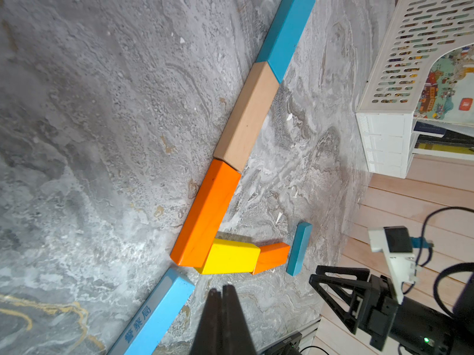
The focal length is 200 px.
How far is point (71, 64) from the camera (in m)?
0.100
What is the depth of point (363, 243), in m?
0.678
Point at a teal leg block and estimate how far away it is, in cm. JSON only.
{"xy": [293, 14], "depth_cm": 18.2}
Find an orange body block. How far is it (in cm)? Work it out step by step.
Location: (206, 215)
Edge pixels: (190, 209), (221, 222)
Span in pixels = √((221 - 190)² + (222 - 209)²) = 34 px
Actual span ≈ 3.1 cm
Distance from the camera = focal length · actual span / span in pixels = 200 · 3.1 / 34 = 18.2 cm
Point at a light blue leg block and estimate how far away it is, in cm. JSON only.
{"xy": [141, 337], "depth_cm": 15.5}
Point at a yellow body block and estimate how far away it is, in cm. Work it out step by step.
Location: (231, 256)
Edge pixels: (225, 273), (230, 240)
Span in pixels = √((230 - 225)² + (273 - 240)²) = 33 px
Actual span ≈ 3.3 cm
Distance from the camera = focal length · actual span / span in pixels = 200 · 3.3 / 33 = 20.0 cm
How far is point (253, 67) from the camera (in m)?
0.181
